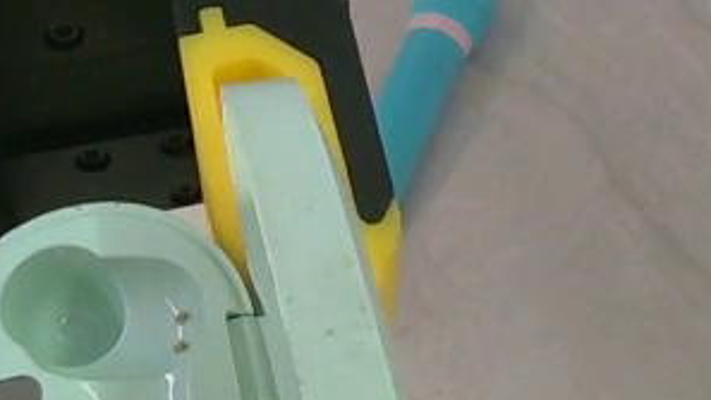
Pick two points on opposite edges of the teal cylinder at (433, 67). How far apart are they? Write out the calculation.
Actual span: about 3.6 cm
Opposite edges: (398, 50), (458, 80)
Apparent span = sqrt((458 - 398)^2 + (80 - 50)^2) = 67 px
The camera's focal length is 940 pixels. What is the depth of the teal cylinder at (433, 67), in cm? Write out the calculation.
Distance from the camera = focal length * actual span / apparent span = 940 * 3.6 / 67 = 50.5 cm
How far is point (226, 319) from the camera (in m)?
0.12
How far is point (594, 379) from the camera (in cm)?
42.2
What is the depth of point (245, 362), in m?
0.11
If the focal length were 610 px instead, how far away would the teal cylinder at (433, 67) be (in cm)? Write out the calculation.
Distance from the camera = focal length * actual span / apparent span = 610 * 3.6 / 67 = 32.8 cm
